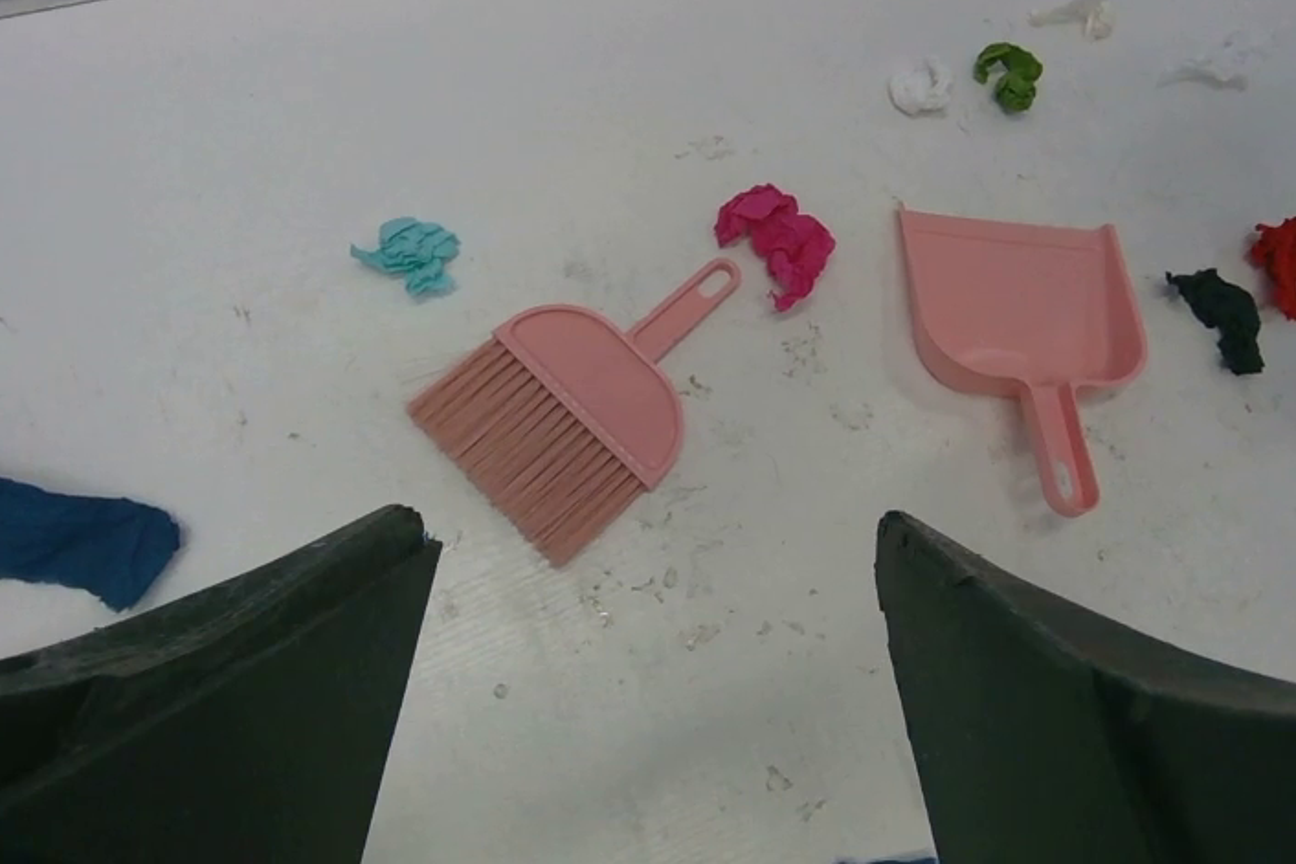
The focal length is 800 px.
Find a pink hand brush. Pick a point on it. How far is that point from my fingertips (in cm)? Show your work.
Where the fingertips would meet: pixel (647, 524), depth ≈ 14.9 cm
Pink hand brush: pixel (551, 413), depth ≈ 42.9 cm
Forward = object depth - fingertip depth = 42.9 - 14.9 = 28.0 cm
Right of the fingertips ≈ -6.1 cm
Down from the fingertips ≈ -2.8 cm
Total distance = sqrt(forward^2 + right^2 + down^2) = sqrt(28.0^2 + (-6.1)^2 + (-2.8)^2) = 28.8 cm
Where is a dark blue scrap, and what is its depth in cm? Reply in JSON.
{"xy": [92, 543], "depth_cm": 37.4}
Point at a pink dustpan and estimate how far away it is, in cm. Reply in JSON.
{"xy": [1027, 327], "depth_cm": 48.6}
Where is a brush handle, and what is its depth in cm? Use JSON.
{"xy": [692, 303], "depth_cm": 45.8}
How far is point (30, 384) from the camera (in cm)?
39.8
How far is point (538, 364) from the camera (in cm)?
43.2
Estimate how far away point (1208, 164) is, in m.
0.55
